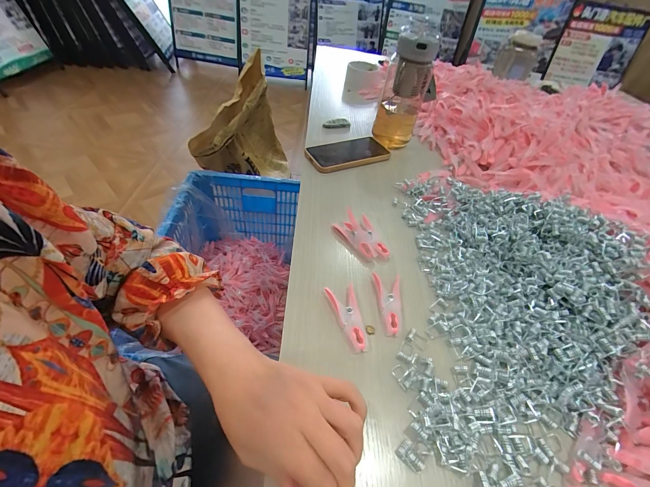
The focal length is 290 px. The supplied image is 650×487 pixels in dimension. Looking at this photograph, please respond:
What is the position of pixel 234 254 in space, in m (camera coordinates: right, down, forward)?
(-0.343, 0.043, 1.104)

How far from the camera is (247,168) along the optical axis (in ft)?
4.323

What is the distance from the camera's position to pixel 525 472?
0.240 metres

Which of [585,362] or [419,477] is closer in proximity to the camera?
[419,477]

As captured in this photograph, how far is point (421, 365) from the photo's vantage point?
0.297m

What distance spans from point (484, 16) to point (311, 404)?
250.0 cm

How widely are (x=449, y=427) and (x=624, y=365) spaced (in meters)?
0.194

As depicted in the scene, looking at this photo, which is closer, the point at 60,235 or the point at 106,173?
the point at 60,235

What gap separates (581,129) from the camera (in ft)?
2.427

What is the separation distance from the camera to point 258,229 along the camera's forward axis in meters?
1.199

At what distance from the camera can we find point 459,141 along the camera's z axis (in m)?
0.599

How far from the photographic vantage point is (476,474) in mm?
239

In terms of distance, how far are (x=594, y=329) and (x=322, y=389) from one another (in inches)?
11.66

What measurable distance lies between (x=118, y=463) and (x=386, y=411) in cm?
22.0

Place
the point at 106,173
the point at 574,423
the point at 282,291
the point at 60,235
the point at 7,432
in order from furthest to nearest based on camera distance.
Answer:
the point at 106,173 > the point at 282,291 > the point at 574,423 > the point at 60,235 > the point at 7,432

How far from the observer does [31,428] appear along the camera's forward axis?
0.175m

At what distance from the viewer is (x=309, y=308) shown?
33.4 centimetres

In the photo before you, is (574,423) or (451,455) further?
(574,423)

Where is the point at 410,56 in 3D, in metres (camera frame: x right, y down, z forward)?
(0.142, -0.312, 0.492)

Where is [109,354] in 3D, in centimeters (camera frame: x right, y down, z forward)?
(-19.6, 10.1, 26.6)

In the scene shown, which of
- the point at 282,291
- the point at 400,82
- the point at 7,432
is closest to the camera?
the point at 7,432

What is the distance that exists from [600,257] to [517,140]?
0.312 meters

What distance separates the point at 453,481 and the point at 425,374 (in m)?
0.083
